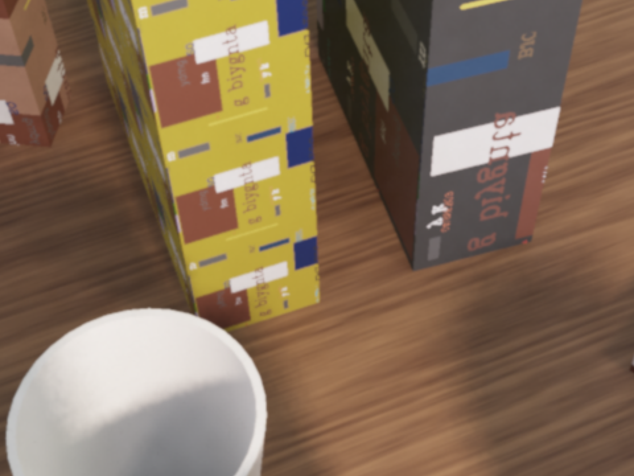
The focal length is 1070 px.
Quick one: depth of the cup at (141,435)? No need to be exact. 425 mm
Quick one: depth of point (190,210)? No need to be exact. 431 mm
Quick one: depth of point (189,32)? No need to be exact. 362 mm
